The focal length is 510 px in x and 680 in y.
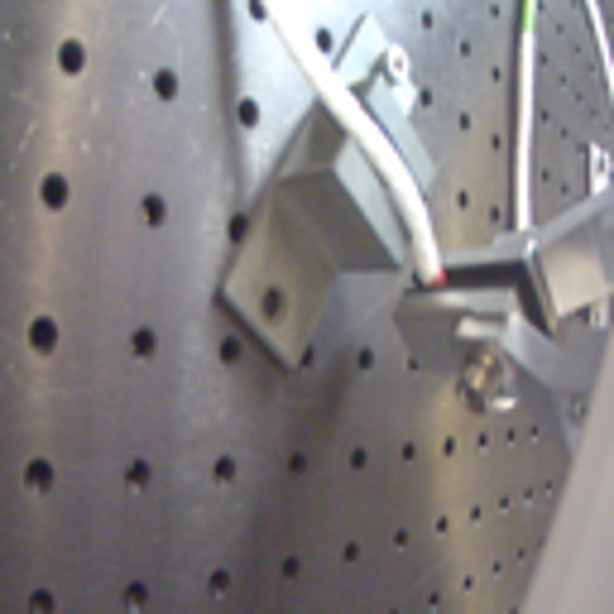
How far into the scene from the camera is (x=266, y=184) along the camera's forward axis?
0.138 m

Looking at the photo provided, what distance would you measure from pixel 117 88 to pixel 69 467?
6.9cm

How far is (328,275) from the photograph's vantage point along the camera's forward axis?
147 mm

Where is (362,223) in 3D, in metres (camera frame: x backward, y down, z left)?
(-0.126, -0.017, -0.013)

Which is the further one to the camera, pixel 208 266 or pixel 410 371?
pixel 410 371

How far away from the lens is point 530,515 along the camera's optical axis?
0.241 metres

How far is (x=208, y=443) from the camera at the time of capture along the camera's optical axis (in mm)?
130

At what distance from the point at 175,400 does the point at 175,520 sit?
2.4 cm

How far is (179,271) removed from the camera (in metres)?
0.124

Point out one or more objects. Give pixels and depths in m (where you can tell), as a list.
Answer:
- clip (314, 227): 0.140 m
- cable (395, 179)

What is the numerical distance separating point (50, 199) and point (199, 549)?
0.081m

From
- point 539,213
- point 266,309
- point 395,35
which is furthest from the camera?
point 539,213

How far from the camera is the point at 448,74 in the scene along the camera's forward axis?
0.188m

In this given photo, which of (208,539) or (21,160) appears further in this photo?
(208,539)

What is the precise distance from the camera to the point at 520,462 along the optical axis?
23.1cm

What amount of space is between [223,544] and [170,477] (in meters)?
0.023

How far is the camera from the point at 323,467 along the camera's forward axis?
154mm

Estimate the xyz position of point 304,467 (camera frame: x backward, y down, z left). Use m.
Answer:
(-0.150, 0.036, 0.002)
